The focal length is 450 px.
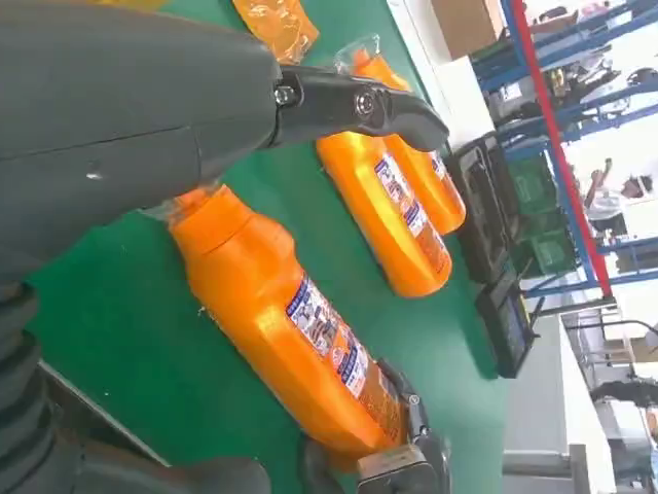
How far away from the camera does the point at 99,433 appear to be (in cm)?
25.4

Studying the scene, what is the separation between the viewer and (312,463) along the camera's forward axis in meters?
0.357

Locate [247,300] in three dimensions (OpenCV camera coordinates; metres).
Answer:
(-0.052, 0.034, 0.283)

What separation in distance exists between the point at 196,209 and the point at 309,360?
126 mm

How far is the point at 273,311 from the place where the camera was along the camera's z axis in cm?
29.1

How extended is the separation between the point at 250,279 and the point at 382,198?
23.3cm

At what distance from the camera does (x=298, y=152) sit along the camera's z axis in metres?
0.462

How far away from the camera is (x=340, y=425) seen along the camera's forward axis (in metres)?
0.325

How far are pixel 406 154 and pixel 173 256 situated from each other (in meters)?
0.346

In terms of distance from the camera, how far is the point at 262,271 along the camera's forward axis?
0.937 ft

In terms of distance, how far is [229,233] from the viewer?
28.0 cm

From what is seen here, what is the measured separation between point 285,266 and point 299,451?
169 mm

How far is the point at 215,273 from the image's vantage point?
0.918 ft

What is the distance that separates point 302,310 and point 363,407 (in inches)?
3.67

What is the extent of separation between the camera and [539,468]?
1.286 meters

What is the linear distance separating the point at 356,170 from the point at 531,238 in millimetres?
2406

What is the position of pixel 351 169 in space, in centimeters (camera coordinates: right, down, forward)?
(2.3, -8.0, 45.9)

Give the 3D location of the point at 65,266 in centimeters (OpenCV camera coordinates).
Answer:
(-14.6, 1.1, 24.9)
